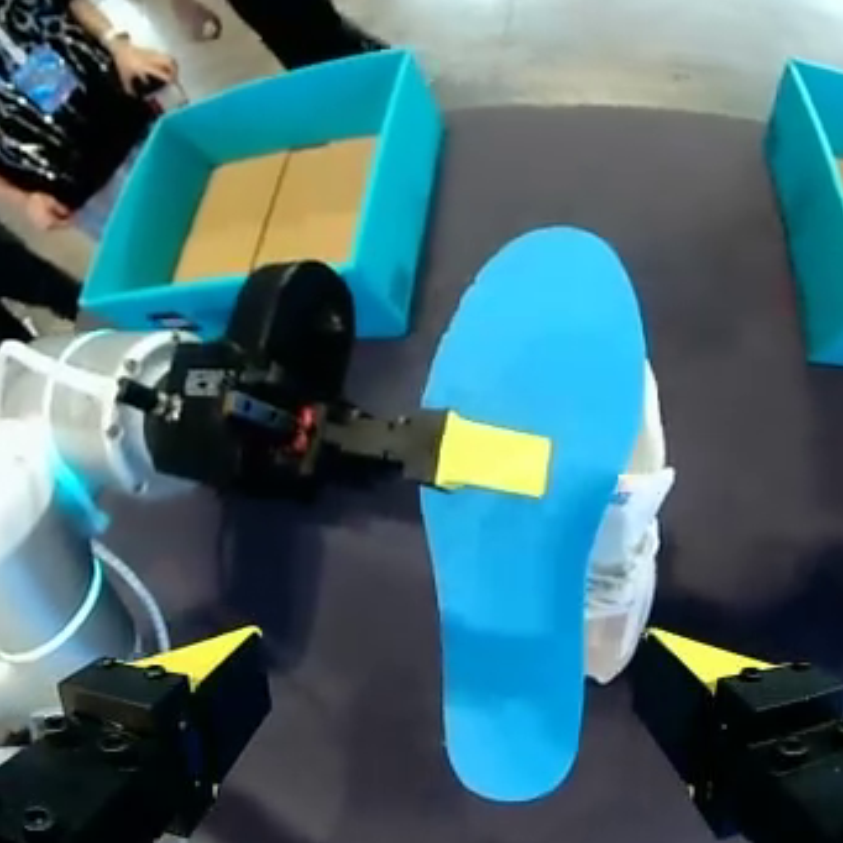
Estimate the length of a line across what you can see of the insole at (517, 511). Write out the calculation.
Real size ≈ 6.7 cm
Edge pixels: (423, 493), (596, 526)
Size in pixels = √((596 − 423)² + (526 − 493)²) = 176 px
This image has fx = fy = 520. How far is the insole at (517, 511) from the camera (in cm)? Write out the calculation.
Distance from the camera = focal length × real size ÷ size in pixels = 520 × 6.7 ÷ 176 = 19.8 cm
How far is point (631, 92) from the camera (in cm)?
145.8
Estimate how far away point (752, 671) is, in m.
0.076
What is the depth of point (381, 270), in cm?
43.7
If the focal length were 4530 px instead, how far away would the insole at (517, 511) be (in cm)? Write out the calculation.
Distance from the camera = focal length × real size ÷ size in pixels = 4530 × 6.7 ÷ 176 = 172.4 cm
